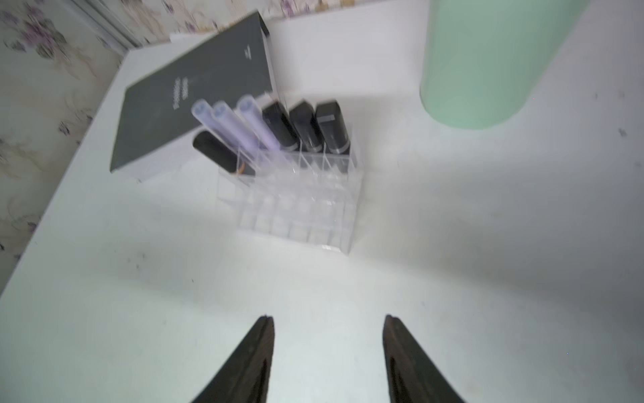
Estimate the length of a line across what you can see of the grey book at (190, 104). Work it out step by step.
Real span ~ 27.4 cm
Edge pixels: (113, 151), (269, 57)
Span in pixels = sqrt((269 - 113)**2 + (151 - 57)**2) = 182 px
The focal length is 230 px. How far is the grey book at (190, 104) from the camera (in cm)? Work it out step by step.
Distance = focal length * real span / span in pixels = 230 * 27.4 / 182 = 34.6 cm
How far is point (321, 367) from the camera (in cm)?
20.9
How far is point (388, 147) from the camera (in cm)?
25.7
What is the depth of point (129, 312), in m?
0.293
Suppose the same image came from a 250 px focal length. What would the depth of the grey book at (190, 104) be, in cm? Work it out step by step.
Distance = focal length * real span / span in pixels = 250 * 27.4 / 182 = 37.6 cm
